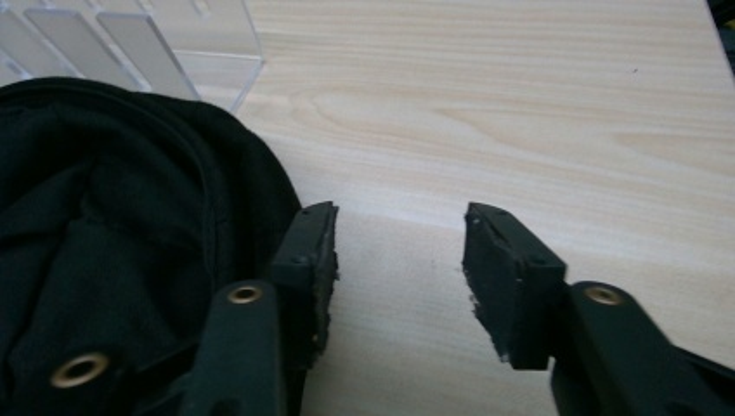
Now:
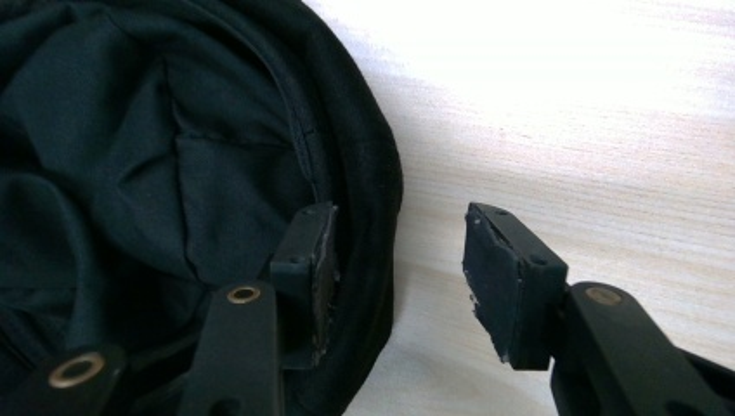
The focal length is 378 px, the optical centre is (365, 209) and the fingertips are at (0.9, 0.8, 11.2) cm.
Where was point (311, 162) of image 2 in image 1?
[216, 251]
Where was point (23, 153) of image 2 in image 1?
out of view
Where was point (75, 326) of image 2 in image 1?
out of view
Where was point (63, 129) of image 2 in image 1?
out of view
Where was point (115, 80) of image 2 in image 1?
[29, 163]
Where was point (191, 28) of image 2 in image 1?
[133, 130]
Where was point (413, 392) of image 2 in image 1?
out of view
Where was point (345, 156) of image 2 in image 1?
[258, 248]
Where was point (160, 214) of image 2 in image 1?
[3, 296]
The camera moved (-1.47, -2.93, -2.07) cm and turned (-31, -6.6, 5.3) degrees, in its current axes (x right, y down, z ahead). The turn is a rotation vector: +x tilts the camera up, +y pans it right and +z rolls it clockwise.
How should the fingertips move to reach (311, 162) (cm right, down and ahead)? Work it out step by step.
Same point in image 1: (216, 251)
Lens distortion: small
Without the rotation = (216, 251) rotated by (31, 6.6, -5.3) degrees = (250, 51)
Shift in y = 51 − 162 = -111 px
Pixels from centre = 51 − 209 = -158 px
Depth = (focal length × move down − pixels from centre × move ahead) ÷ shift = (378 × (-2.93) − (-158) × (-2.07)) ÷ (-111) = (-1107.54 − 327.06) ÷ (-111) = -1434.6 ÷ (-111) = 12.9 cm
Right of the camera = (x − centre x) × depth ÷ focal length = (311 − 365) × 12.9 ÷ 378 = -1.8 cm
Down from the camera = (y − centre y) × depth ÷ focal length = (162 − 209) × 12.9 ÷ 378 = -1.6 cm
From the fingertips = (right, down, depth) − fingertips = (-1.8, -1.6, 12.9) − (0.9, 0.8, 11.2) = (-2.7, -2.4, 1.7) cm
Would closing now pinch that exact spot? no
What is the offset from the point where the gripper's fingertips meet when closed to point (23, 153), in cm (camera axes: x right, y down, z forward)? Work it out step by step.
Same point in image 1: out of view, so can't triangulate
Estimated depth ≈ 16.4 cm
Right of the camera ≈ -15.0 cm
Down from the camera ≈ -2.4 cm
From the fingertips = (right, down, depth) − fingertips = (-15.0, -2.4, 16.4) − (0.9, 0.8, 11.2) = (-15.9, -3.2, 5.2) cm
Would closing now pinch that exact spot? no
